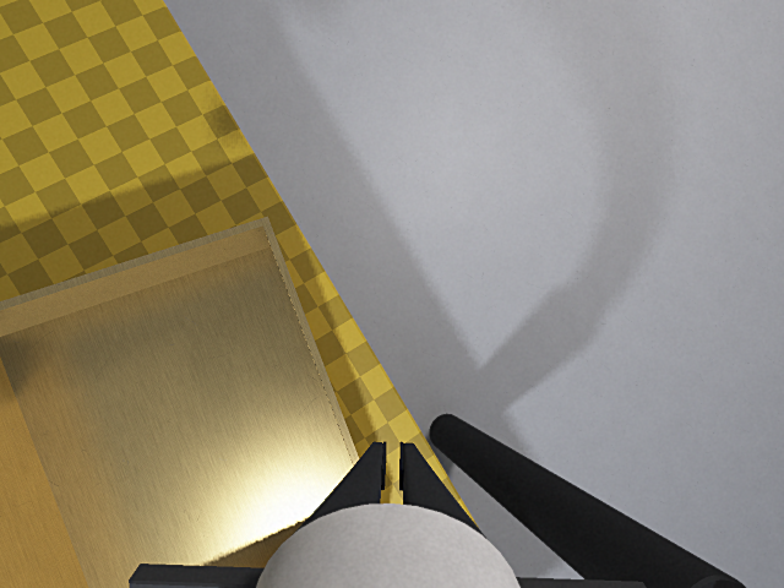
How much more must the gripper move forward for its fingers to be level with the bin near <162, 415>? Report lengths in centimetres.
14.6
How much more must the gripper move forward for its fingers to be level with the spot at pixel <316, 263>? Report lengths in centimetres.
20.5
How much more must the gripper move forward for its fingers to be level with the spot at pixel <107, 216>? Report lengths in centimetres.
18.2
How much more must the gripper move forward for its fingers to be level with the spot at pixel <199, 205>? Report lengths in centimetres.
19.9
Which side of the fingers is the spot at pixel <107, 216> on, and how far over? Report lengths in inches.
left by 8.5
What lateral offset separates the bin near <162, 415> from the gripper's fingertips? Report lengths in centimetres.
left by 17.3
